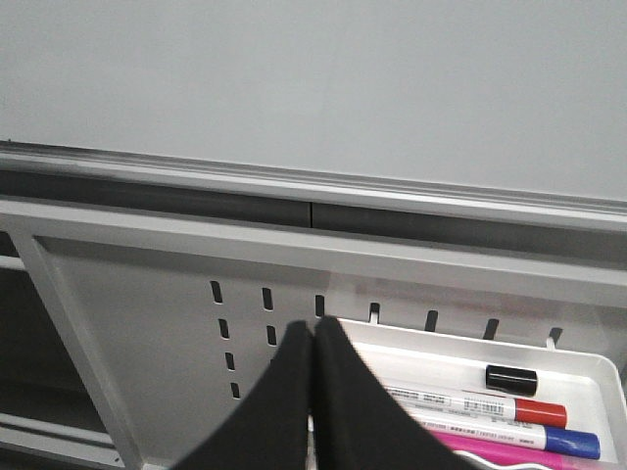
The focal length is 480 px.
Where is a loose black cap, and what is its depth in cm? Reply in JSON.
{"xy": [509, 379], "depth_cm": 32.6}
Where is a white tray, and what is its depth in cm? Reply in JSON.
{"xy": [588, 377], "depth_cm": 32.3}
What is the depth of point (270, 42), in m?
0.23
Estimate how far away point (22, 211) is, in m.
0.34
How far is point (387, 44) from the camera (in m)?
0.22
